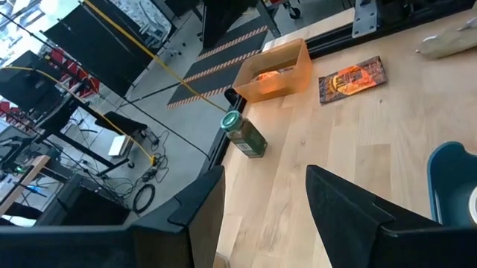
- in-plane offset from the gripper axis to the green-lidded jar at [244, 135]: left by 0.4 cm, then down by 10.2 cm
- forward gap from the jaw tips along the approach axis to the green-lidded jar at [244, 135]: 34.5 cm
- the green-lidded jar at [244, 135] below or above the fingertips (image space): above
